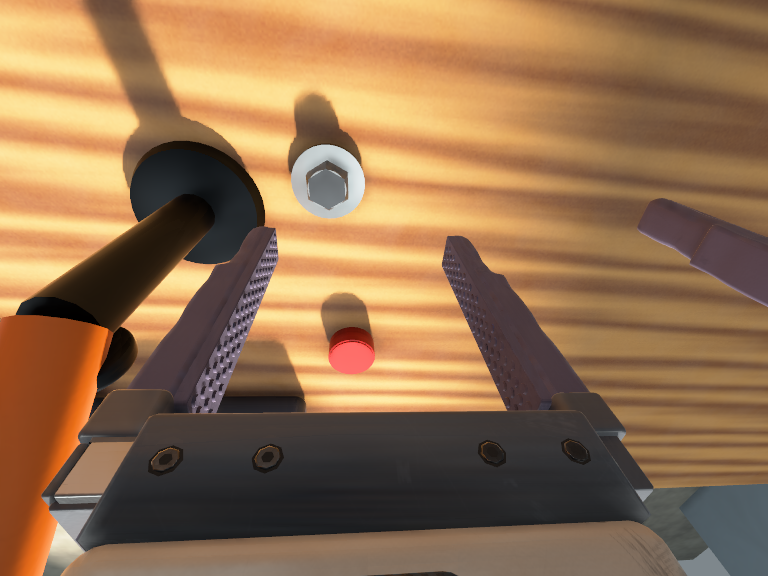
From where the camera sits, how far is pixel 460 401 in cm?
50.7

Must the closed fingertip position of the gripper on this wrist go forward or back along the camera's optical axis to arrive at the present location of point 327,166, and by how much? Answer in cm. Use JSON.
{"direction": "forward", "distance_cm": 12.7}

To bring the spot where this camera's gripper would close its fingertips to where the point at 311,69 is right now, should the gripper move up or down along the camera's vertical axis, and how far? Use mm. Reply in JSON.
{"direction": "up", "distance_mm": 157}

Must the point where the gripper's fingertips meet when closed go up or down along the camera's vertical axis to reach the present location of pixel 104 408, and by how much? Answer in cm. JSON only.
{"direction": "down", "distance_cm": 4.4}

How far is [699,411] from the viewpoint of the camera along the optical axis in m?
0.569

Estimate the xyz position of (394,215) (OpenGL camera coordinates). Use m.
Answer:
(0.011, 0.074, -0.347)

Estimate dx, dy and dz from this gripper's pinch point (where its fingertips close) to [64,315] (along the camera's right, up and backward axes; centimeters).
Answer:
(-14.6, -3.3, 0.0)

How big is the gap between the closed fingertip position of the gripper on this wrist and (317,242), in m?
0.200

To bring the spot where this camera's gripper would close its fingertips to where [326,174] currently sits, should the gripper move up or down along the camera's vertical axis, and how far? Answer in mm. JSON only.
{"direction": "up", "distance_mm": 78}

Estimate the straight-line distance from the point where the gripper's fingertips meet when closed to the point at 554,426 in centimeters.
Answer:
12.1

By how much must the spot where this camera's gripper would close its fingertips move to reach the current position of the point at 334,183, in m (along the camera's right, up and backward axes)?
(-0.033, 0.071, -0.131)

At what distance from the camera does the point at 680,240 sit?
0.152 metres

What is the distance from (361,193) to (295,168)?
0.208 ft

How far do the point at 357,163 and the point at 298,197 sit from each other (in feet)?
0.211

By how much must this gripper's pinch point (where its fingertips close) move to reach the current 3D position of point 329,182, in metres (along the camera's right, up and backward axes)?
(-0.037, 0.072, -0.130)

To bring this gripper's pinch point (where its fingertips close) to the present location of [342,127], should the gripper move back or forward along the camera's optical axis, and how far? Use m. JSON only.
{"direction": "forward", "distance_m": 0.134}

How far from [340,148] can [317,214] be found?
6.5cm

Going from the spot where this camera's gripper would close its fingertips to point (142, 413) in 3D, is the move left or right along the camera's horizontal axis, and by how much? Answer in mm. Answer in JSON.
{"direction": "left", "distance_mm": 37}

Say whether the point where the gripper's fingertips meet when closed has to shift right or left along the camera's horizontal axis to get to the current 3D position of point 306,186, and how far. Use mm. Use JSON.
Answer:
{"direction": "left", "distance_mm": 62}

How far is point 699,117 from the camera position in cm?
32.0
